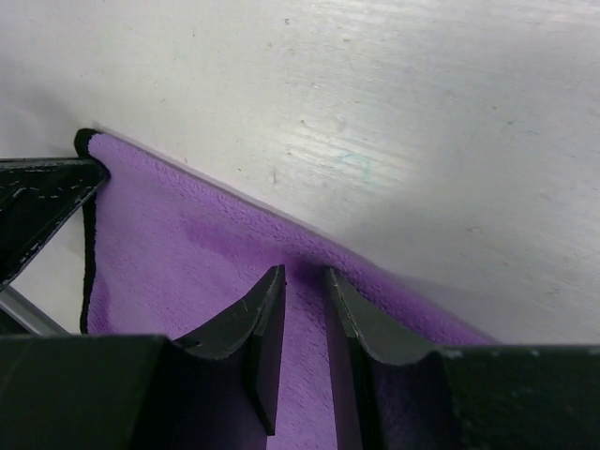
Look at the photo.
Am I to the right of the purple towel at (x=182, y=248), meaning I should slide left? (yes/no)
yes

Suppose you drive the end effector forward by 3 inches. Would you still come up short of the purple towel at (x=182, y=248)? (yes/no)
no

